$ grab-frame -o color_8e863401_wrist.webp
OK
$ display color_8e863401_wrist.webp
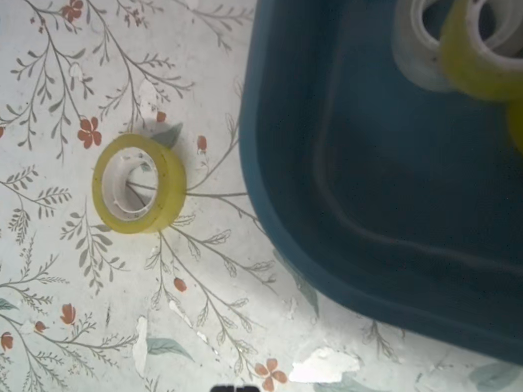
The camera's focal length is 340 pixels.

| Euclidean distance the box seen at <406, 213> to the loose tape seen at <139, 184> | 5.5 inches |
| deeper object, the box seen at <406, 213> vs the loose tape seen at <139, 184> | the loose tape |
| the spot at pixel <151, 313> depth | 7.1 inches |
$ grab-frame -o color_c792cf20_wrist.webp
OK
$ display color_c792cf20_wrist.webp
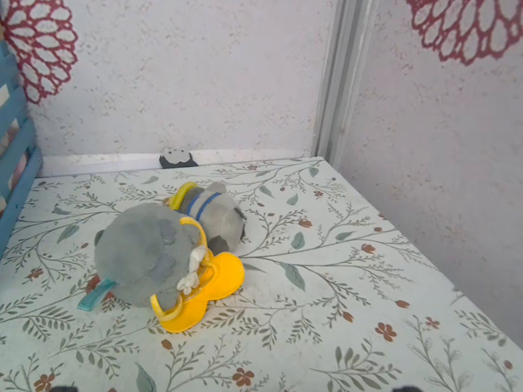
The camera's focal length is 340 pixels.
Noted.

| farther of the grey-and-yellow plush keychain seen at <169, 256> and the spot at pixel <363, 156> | the spot at pixel <363, 156> |
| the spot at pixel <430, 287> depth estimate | 13.1 inches |
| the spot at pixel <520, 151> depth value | 12.7 inches |
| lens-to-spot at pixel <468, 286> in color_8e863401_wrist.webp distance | 5.5 inches |
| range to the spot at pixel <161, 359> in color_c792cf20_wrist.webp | 9.4 inches |
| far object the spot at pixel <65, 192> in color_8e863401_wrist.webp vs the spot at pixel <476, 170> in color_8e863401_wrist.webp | the spot at pixel <65, 192> in color_8e863401_wrist.webp |
